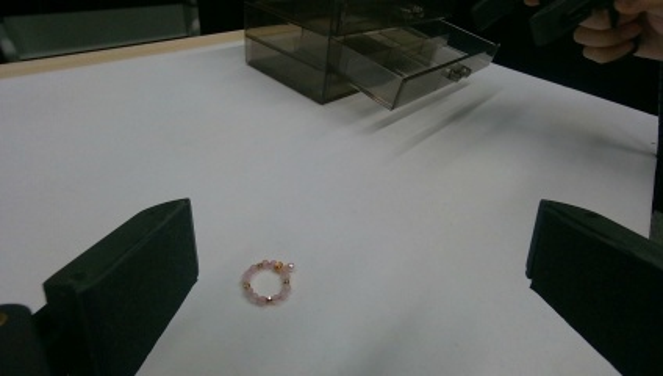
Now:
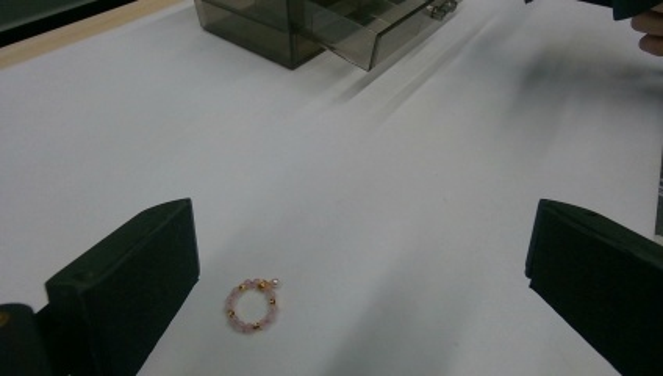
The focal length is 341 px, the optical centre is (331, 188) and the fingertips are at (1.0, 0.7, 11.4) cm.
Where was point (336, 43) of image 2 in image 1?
[367, 83]
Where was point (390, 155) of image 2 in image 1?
[405, 181]
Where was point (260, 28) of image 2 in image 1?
[299, 68]
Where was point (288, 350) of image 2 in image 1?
[298, 325]
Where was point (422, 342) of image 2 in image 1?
[425, 336]
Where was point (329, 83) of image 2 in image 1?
[354, 119]
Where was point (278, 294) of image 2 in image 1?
[292, 277]
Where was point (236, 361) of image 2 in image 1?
[247, 328]
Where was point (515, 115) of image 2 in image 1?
[517, 164]
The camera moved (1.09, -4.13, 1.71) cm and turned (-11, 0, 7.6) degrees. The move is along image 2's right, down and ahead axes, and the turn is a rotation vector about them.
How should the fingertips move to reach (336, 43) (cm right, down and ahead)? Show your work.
Same point in image 1: (367, 83)
Lens distortion: small
With the camera's turn undone = (367, 83) rotated by (11, 0, -7.6) degrees = (350, 2)
Shift in y = 2 - 43 = -41 px
Pixels from centre = 2 - 188 = -186 px
Depth = (focal length * move down - pixels from centre * move ahead) / shift = (341 * (-4.13) - (-186) * 1.71) / (-41) = (-1408.33 - (-318.06)) / (-41) = -1090.27 / (-41) = 26.6 cm
Right of the camera = (x - centre x) * depth / focal length = (336 - 331) * 26.6 / 341 = 0.4 cm
Down from the camera = (y - centre y) * depth / focal length = (43 - 188) * 26.6 / 341 = -11.3 cm
Offset = (right, down, depth) - fingertips = (0.4, -11.3, 26.6) - (1.0, 0.7, 11.4) = (-0.6, -12.0, 15.2) cm
Would the fingertips close on that exact spot? no
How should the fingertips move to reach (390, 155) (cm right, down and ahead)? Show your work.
Same point in image 1: (405, 181)
Lens distortion: small
With the camera's turn undone = (405, 181) rotated by (11, 0, -7.6) degrees = (401, 105)
Shift in y = 105 - 155 = -50 px
Pixels from centre = 105 - 188 = -83 px
Depth = (focal length * move down - pixels from centre * move ahead) / shift = (341 * (-4.13) - (-83) * 1.71) / (-50) = (-1408.33 - (-141.93)) / (-50) = -1266.4 / (-50) = 25.3 cm
Right of the camera = (x - centre x) * depth / focal length = (390 - 331) * 25.3 / 341 = 4.4 cm
Down from the camera = (y - centre y) * depth / focal length = (155 - 188) * 25.3 / 341 = -2.4 cm
Offset = (right, down, depth) - fingertips = (4.4, -2.4, 25.3) - (1.0, 0.7, 11.4) = (3.4, -3.1, 13.9) cm
Would the fingertips close on that exact spot? no
